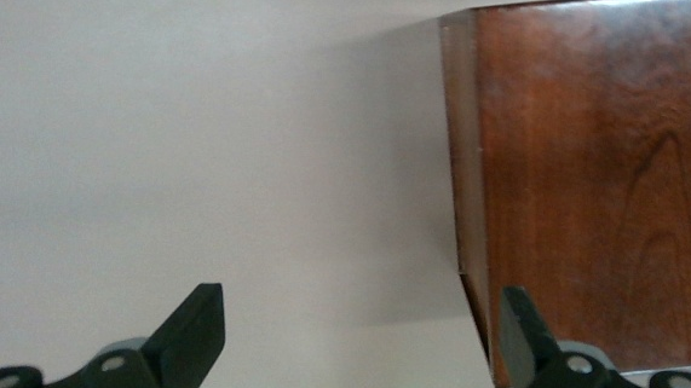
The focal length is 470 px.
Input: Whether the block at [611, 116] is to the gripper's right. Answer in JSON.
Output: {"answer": true}
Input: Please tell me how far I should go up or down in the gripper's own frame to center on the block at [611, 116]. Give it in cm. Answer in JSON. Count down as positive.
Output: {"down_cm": -5.6}
